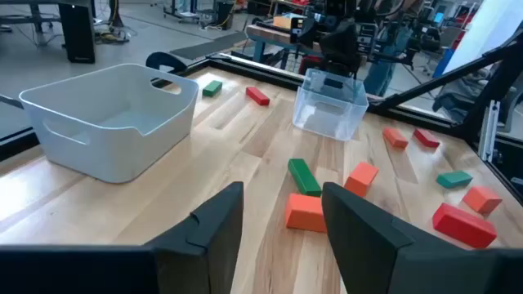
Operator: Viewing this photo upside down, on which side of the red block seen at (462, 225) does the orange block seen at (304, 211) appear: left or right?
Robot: Right.
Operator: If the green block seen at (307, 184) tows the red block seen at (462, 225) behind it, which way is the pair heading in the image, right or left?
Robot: Left.
